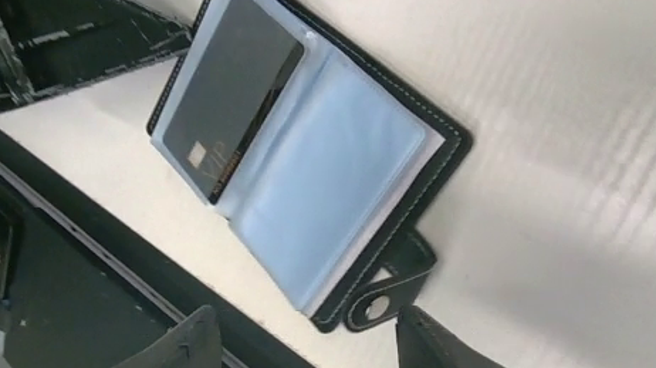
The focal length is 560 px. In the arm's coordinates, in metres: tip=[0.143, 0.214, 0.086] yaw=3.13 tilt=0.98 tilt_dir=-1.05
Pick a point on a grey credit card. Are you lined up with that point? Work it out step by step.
Grey credit card: at (250, 57)
Spot straight below the gripper: (439, 279)
Offset right in the picture ≈ -0.086 m
Offset up in the picture ≈ 0.094 m
Picture right, in the arm's axes = (cos(yaw), sin(yaw)) = (cos(3.13), sin(3.13)) = (-1.000, 0.012)
Picture up, in the arm's axes = (-sin(yaw), cos(yaw)) = (-0.012, -1.000)
Move = offset right × picture right + offset up × picture up = -0.086 × (-1.000, 0.012) + 0.094 × (-0.012, -1.000) = (0.085, -0.095) m
Goal = tip + move = (0.143, 0.214) + (0.085, -0.095) = (0.228, 0.119) m
Distance to move = √(0.085² + (-0.095)²) = 0.127 m
Lined up (within 0.02 m)? 0.127 ≥ 0.02, so no
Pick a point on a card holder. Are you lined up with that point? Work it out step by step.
Card holder: at (323, 158)
Spot straight below the gripper: (439, 279)
Offset right in the picture ≈ -0.048 m
Offset up in the picture ≈ 0.048 m
Picture right, in the arm's axes = (cos(yaw), sin(yaw)) = (cos(3.13), sin(3.13)) = (-1.000, 0.012)
Picture up, in the arm's axes = (-sin(yaw), cos(yaw)) = (-0.012, -1.000)
Move = offset right × picture right + offset up × picture up = -0.048 × (-1.000, 0.012) + 0.048 × (-0.012, -1.000) = (0.047, -0.049) m
Goal = tip + move = (0.143, 0.214) + (0.047, -0.049) = (0.190, 0.165) m
Distance to move = √(0.047² + (-0.049)²) = 0.068 m
Lined up (within 0.02 m)? 0.068 ≥ 0.02, so no
